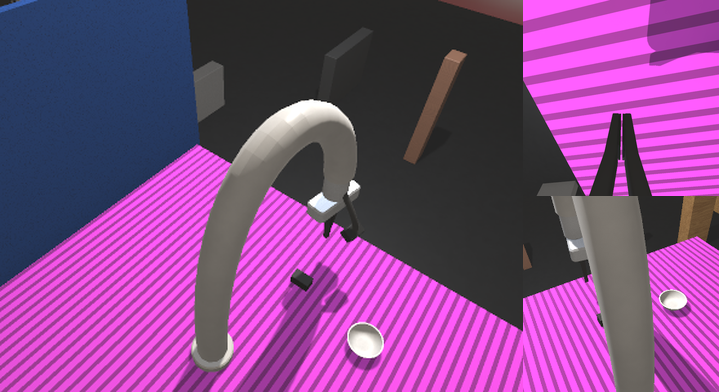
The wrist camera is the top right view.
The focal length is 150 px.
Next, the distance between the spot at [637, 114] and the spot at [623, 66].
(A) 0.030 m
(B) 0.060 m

B

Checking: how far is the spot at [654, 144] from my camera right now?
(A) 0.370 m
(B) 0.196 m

B

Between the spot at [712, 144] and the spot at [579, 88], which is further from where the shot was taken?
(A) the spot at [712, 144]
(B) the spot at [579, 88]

A

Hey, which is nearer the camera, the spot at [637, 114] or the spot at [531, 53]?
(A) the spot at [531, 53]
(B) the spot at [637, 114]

A

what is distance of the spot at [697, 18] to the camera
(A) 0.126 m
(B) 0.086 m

A

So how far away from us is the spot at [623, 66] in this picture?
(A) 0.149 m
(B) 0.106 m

A

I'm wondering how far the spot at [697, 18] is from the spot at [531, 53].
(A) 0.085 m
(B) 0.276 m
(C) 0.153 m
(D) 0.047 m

C

